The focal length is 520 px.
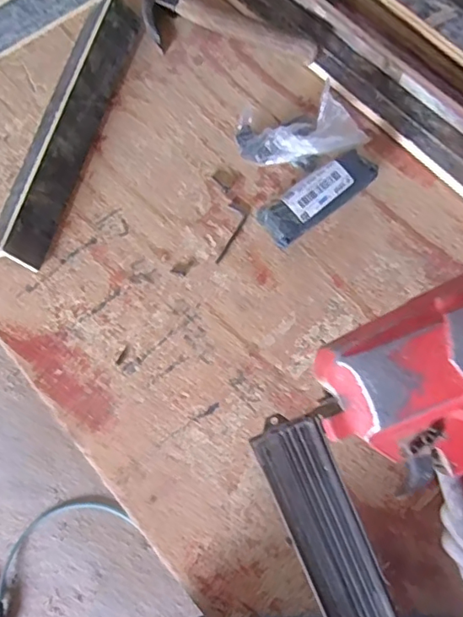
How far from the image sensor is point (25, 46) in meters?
0.73

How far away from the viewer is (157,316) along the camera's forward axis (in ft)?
1.96

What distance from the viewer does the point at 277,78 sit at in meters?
0.71

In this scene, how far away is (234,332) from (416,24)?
0.45m

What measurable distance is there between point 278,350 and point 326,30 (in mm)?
424

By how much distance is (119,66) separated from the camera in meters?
0.71

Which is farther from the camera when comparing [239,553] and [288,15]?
[288,15]

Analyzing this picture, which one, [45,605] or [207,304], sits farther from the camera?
[45,605]

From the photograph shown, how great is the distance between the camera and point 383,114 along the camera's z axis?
2.202 feet

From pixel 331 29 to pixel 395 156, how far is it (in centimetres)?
18.8

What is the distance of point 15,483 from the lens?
44.84 inches

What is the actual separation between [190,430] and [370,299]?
0.25 m

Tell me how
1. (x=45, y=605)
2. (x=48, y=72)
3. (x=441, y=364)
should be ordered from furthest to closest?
(x=45, y=605)
(x=48, y=72)
(x=441, y=364)

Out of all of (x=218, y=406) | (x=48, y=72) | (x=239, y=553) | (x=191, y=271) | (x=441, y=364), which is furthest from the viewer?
(x=48, y=72)

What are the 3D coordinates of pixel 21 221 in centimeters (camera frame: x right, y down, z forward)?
(-24.5, -9.9, 60.6)

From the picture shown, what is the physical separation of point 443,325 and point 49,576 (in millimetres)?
1100

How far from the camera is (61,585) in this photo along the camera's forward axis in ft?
3.48

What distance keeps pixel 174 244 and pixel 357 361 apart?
0.37 meters

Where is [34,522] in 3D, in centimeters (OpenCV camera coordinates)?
(-44.8, 48.4, 110.8)

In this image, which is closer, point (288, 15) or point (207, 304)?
point (207, 304)

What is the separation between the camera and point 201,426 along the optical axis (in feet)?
1.81

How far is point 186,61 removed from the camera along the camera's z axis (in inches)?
28.43

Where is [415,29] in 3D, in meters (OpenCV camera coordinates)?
(0.226, -0.341, 0.707)
